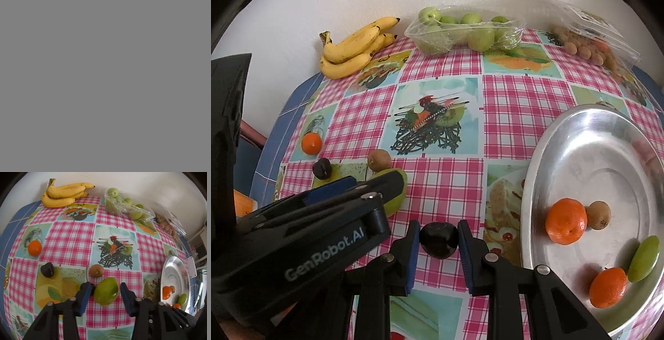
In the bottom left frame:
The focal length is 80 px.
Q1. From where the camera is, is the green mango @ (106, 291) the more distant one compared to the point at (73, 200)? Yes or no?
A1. No

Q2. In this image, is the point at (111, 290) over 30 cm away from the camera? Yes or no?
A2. No

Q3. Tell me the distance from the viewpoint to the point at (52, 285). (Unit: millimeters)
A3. 133

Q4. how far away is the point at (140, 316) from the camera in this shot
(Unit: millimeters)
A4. 53

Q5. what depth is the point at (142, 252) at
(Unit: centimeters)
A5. 20.4

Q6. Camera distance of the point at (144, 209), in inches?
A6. 9.8

